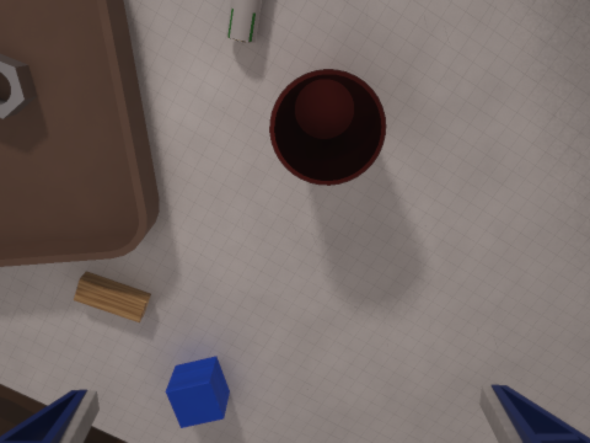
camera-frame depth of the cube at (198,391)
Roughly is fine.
About 46 centimeters from the camera.

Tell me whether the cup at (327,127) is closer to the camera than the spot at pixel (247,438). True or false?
true

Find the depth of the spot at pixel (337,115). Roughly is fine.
Close to 42 centimeters.

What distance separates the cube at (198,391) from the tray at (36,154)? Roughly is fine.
I get 23 centimeters.

